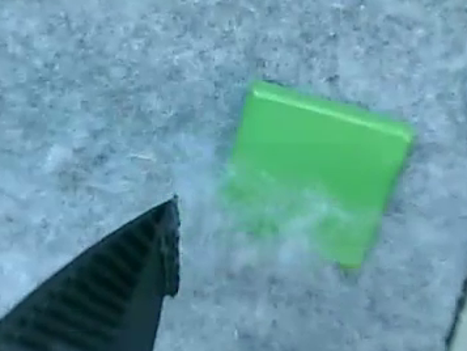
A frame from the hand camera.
Viewed in portrait after an anticlockwise quarter-turn, does the green square lie toward the bottom or top? Return JSON. -> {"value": "top"}
Which half of the frame is the worse place to drop a tool that must not touch the green square, left or right? Return JSON. -> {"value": "right"}
